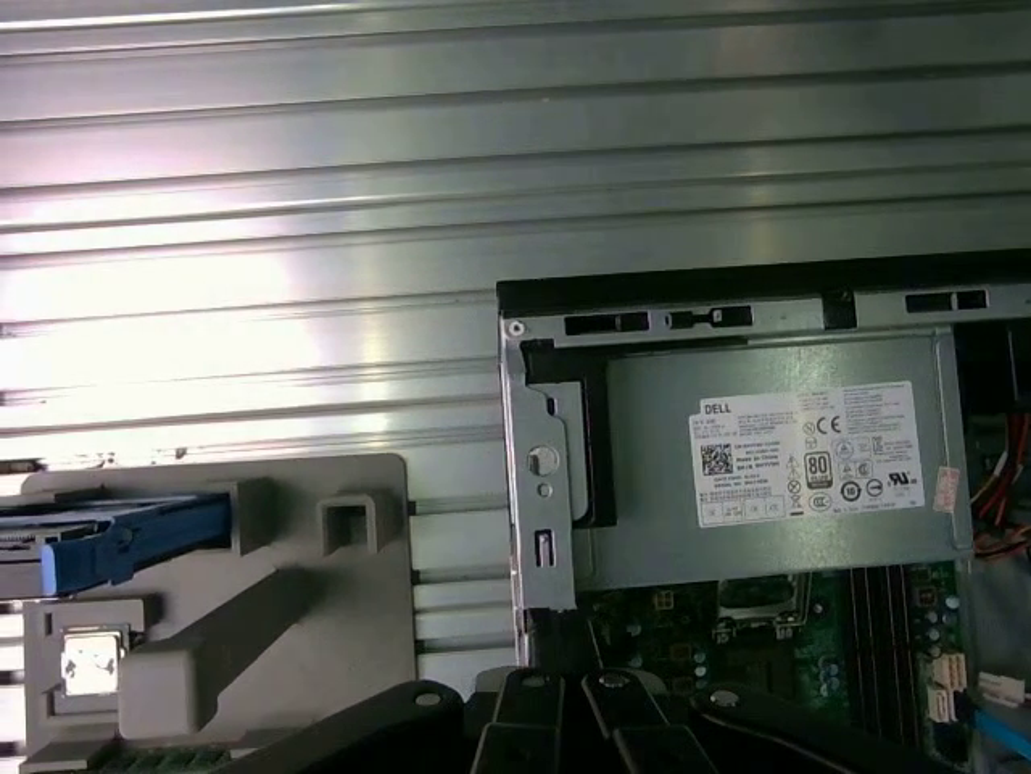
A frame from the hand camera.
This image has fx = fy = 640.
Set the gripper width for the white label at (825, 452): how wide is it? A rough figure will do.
41 millimeters

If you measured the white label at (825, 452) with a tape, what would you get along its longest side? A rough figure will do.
77 millimeters

